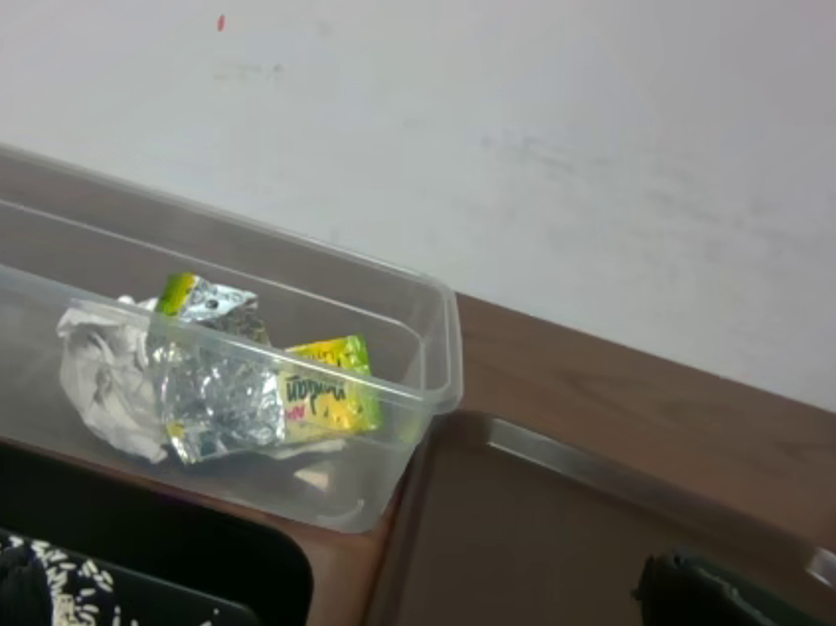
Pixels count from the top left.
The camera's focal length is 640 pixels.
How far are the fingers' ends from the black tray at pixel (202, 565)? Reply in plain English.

I'd put it at 0.194 metres.

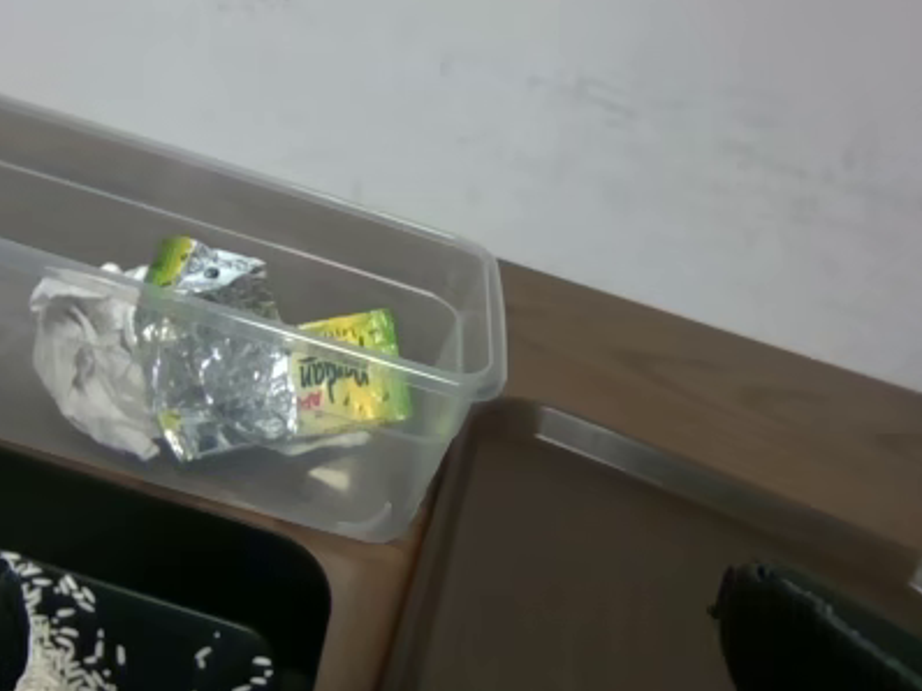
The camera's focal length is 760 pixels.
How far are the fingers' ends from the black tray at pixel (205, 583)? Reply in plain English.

I'd put it at 0.193 metres.

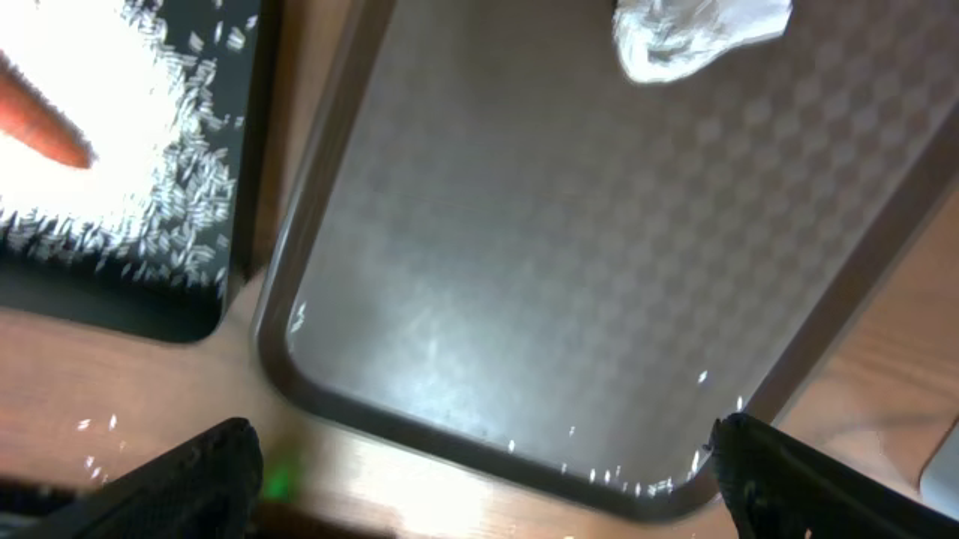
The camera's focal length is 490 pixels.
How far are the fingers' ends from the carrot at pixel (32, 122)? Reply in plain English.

I'd put it at 0.263 metres.

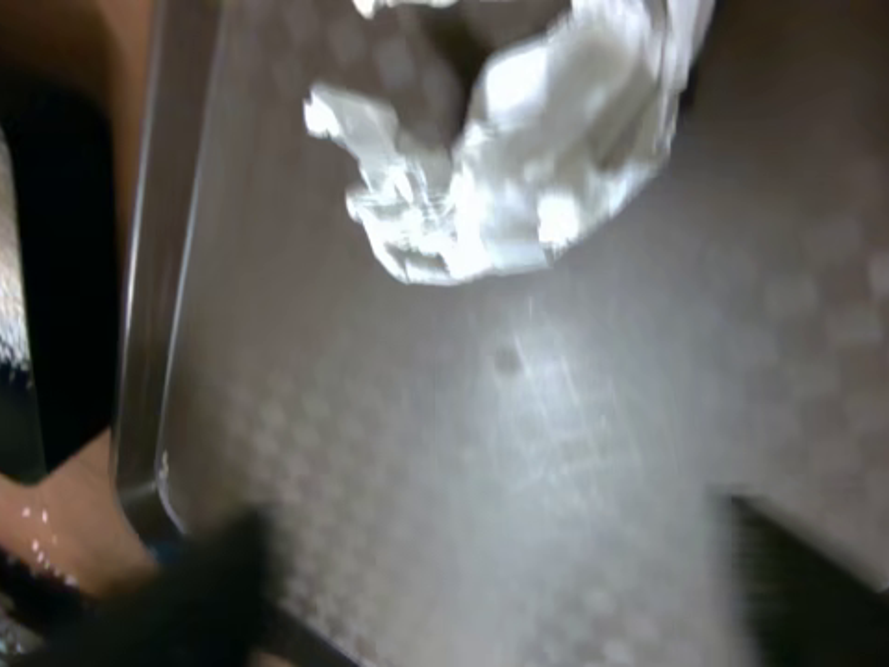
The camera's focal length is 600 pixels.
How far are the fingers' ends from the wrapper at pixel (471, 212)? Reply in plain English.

I'd put it at 0.070 metres.

